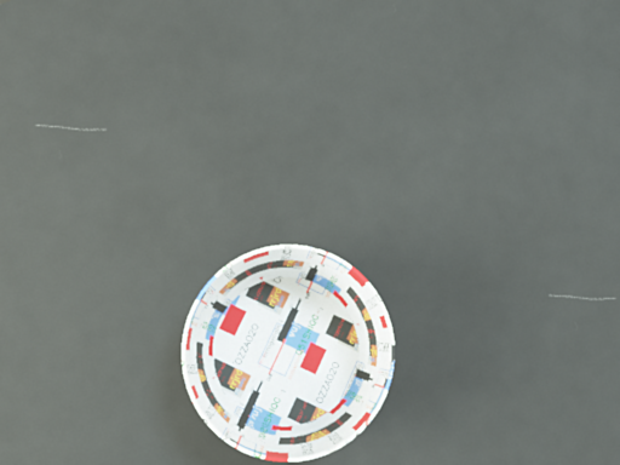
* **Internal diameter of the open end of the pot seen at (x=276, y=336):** 12.2 centimetres
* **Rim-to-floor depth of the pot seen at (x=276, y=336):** 6.8 centimetres
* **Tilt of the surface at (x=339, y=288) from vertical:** 15°
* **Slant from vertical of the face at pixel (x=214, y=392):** 15°
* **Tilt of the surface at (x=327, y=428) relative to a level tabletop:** 78°
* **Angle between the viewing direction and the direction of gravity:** 12°
